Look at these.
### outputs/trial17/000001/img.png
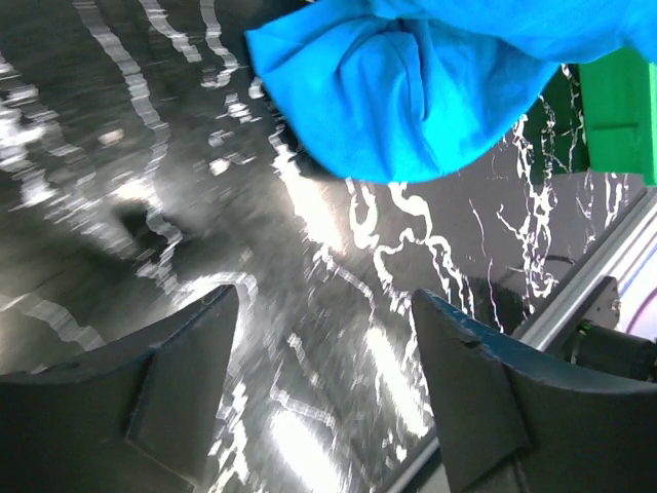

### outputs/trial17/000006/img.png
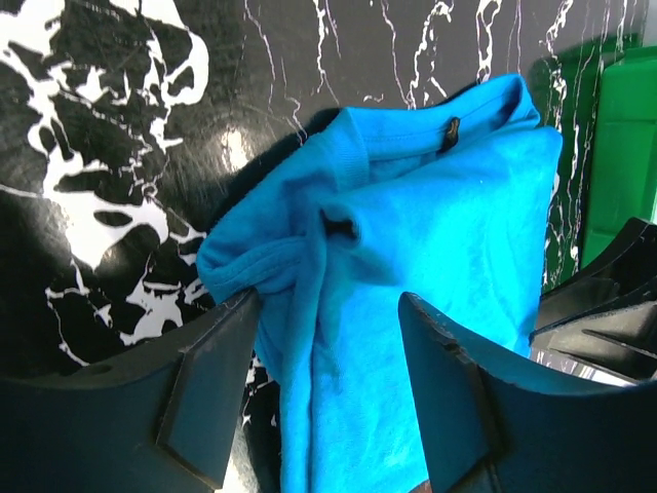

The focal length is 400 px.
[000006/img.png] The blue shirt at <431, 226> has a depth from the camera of 7 in.
